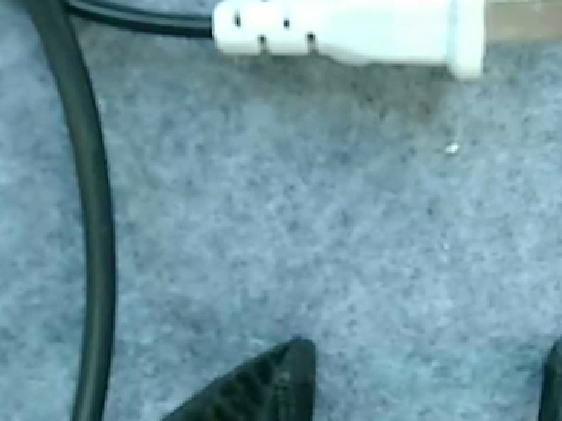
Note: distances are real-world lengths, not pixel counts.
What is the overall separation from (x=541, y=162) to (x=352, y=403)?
5.8 centimetres

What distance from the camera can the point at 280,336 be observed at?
12.9cm

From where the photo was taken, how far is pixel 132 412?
13.3 cm

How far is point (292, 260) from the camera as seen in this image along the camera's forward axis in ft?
0.419

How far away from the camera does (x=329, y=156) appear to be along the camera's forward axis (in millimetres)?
125

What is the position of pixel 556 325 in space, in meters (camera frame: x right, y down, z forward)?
(0.052, 0.022, 0.126)

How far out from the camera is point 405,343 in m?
0.128

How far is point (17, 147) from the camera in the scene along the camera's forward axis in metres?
0.128

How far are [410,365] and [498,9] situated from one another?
6.6 centimetres

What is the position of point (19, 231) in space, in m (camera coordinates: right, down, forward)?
(-0.046, 0.004, 0.129)

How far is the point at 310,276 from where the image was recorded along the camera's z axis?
12.8cm

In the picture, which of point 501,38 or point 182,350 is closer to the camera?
point 501,38

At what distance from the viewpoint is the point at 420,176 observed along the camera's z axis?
124 mm

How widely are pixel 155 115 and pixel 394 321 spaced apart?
0.189ft

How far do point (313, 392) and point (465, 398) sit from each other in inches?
1.18

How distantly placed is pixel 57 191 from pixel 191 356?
38 millimetres

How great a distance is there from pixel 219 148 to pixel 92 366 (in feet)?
0.139

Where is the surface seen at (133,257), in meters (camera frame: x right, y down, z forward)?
(-0.027, 0.009, 0.129)

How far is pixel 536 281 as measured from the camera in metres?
0.125
